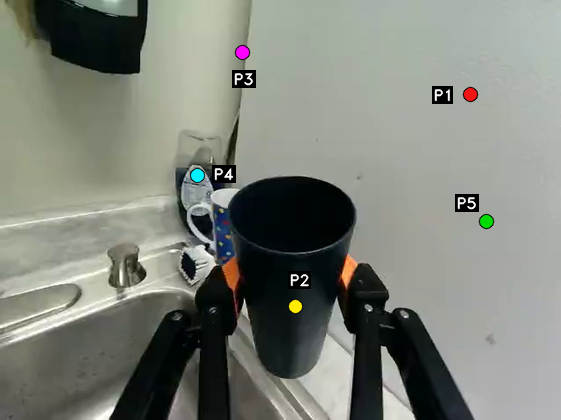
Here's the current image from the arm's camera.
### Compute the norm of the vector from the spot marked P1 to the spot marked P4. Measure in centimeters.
39.9

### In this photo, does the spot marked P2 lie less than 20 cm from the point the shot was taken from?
yes

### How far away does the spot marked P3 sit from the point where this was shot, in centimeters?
41.6

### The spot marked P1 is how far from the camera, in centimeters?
18.4

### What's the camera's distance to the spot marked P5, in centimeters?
19.3

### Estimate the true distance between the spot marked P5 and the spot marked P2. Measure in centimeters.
20.2

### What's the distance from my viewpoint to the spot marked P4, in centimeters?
39.7

